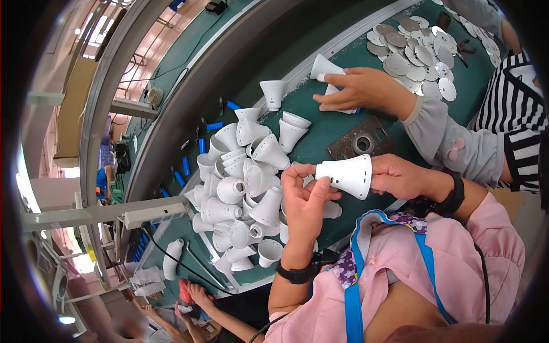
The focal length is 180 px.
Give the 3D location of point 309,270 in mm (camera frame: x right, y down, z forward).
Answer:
(43, 170, 264)

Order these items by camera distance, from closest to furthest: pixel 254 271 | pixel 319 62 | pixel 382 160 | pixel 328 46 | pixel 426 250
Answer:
pixel 426 250 < pixel 382 160 < pixel 319 62 < pixel 328 46 < pixel 254 271

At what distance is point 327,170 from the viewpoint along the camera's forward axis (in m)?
0.24

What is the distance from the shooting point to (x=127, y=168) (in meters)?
0.84

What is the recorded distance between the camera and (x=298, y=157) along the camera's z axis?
1.333 feet

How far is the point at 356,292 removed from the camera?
16.9cm

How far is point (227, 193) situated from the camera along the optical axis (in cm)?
37.9

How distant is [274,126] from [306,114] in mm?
88

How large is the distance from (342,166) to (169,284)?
3.682 ft

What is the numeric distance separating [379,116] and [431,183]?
0.655 ft

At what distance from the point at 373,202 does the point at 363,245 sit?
5.63 inches

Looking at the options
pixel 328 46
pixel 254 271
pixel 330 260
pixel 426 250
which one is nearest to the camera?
pixel 426 250

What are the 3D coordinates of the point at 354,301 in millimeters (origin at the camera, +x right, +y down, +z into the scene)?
(85, 159, 157)

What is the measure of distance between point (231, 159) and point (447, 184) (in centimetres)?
43.4

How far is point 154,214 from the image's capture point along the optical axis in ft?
1.33

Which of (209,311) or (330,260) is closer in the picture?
(330,260)

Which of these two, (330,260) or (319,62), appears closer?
(330,260)

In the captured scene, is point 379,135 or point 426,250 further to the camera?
point 379,135

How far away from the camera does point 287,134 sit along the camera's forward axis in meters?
0.37

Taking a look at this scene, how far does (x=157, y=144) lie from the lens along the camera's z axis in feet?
1.80

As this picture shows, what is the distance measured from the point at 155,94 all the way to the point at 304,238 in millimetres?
859

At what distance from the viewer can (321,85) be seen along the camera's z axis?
38.0 cm

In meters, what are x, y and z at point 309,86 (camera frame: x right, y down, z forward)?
(0.062, -0.208, 0.391)
